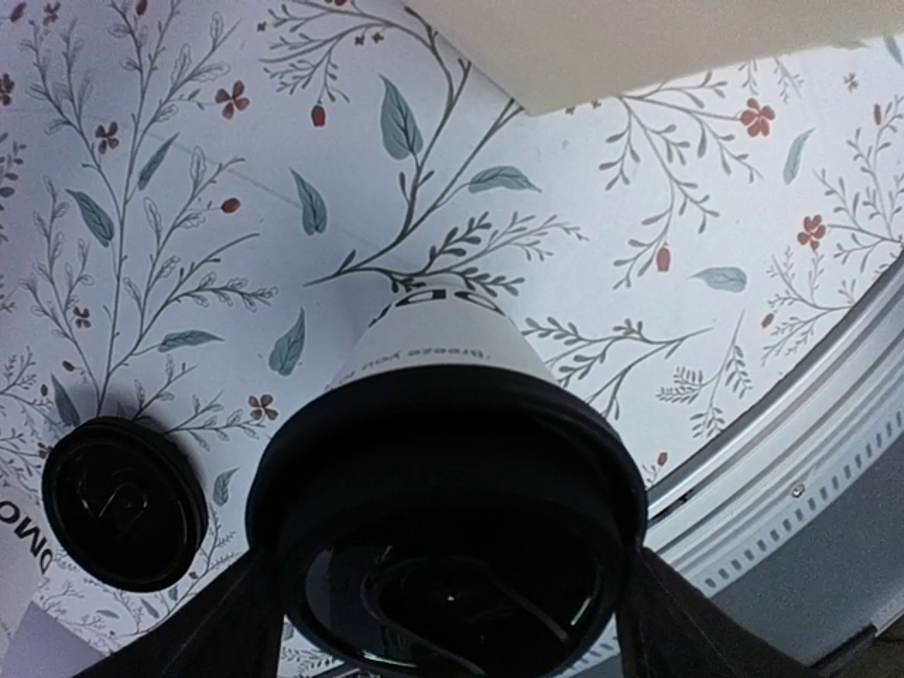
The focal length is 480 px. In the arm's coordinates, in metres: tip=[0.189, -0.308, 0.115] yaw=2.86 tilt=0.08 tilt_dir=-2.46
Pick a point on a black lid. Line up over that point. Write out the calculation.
Black lid: at (123, 497)
Where the gripper would land: (449, 575)
Offset right in the image ≈ -0.159 m
Offset up in the image ≈ -0.065 m (measured in the arm's xy plane; from this camera angle, the point appears above the landing spot)
Image right, in the arm's axes = (cos(yaw), sin(yaw)) = (cos(2.86), sin(2.86)) = (-0.961, 0.278)
Image up, in the arm's axes = (-sin(yaw), cos(yaw)) = (-0.278, -0.961)
Move = offset right × image right + offset up × image up = -0.159 × (-0.961, 0.278) + (-0.065) × (-0.278, -0.961) = (0.171, 0.018) m
New position = tip + move = (0.189, -0.308) + (0.171, 0.018) = (0.360, -0.290) m
Distance to move = √(0.171² + 0.018²) = 0.172 m
Lined up before the move (within 0.02 m)? 0.172 ≥ 0.02, so no
